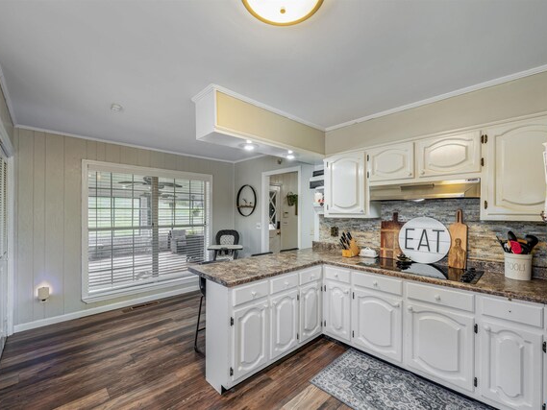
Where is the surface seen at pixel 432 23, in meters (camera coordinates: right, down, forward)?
(0.88, -1.01, 1.41)

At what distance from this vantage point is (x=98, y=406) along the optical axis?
6.45ft

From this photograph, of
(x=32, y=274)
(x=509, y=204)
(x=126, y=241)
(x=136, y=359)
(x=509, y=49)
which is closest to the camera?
(x=509, y=49)

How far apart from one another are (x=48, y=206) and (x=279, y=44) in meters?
3.52

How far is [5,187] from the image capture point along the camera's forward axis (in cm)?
294

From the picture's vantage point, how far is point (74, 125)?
10.3 ft

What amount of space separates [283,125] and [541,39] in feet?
6.41

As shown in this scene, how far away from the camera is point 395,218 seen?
2810 mm

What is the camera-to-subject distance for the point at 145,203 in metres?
4.19

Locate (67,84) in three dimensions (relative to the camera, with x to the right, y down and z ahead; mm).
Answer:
(-1652, -976, 2143)

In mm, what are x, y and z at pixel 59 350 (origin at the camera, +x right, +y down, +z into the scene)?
(-2208, 1508, 2752)

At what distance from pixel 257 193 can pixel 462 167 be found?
3.24 meters

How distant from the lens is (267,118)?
8.49 ft

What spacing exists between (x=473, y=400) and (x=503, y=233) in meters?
1.33

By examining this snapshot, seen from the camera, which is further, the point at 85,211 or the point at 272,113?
the point at 85,211

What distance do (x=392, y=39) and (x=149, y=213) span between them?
3.96m

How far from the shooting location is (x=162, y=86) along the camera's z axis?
217 centimetres

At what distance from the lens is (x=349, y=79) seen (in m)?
2.02

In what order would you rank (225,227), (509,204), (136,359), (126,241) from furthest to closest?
(225,227) > (126,241) > (136,359) > (509,204)

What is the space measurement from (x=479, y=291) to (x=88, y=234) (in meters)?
4.43

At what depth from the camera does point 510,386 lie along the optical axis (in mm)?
1696

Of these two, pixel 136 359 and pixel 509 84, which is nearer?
pixel 509 84

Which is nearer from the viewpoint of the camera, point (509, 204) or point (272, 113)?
point (509, 204)
